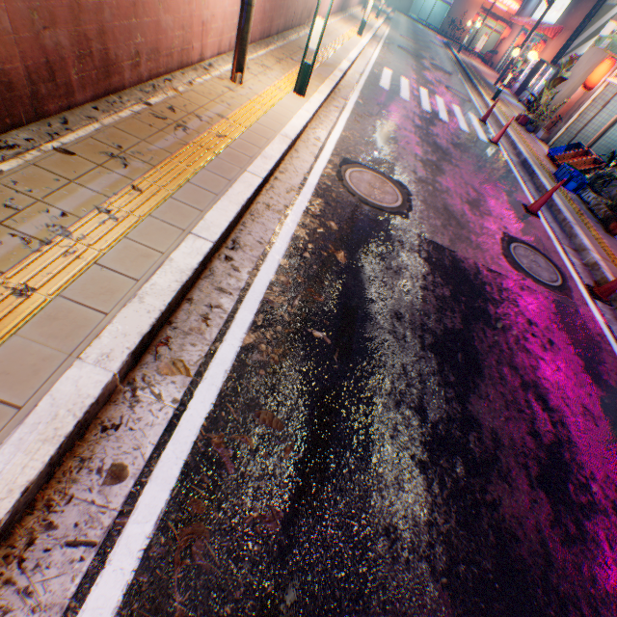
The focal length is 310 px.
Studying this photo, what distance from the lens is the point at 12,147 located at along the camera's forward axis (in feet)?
8.54

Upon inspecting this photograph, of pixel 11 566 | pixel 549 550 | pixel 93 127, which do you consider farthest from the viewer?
pixel 93 127

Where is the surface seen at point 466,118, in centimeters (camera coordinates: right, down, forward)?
(591, -714, 1157)

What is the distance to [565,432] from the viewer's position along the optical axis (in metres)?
3.18

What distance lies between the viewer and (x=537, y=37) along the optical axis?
23.2m

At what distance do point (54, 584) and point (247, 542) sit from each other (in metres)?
0.88

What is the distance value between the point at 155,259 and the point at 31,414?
1.28m

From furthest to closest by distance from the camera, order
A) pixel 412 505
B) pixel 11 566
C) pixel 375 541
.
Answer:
pixel 412 505 → pixel 375 541 → pixel 11 566

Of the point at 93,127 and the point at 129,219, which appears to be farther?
the point at 93,127

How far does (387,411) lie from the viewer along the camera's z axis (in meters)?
2.59

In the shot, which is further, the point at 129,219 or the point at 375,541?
the point at 129,219

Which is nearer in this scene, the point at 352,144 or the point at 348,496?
the point at 348,496

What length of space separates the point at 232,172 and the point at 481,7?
4957 cm

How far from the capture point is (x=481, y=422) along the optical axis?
9.41 feet

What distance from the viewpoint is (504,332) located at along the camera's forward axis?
390 centimetres

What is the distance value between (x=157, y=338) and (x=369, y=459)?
70.7 inches

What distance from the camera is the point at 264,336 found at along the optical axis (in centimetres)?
261

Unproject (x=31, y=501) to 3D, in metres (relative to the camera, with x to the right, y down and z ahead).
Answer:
(-1.34, 0.93, 1.49)

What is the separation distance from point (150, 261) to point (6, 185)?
1238 mm

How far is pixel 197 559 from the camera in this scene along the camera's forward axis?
1.63 metres

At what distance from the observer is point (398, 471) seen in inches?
90.7

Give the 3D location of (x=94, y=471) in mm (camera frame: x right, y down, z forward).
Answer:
(-1167, 893, 1686)

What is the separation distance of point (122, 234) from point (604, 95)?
1707 centimetres
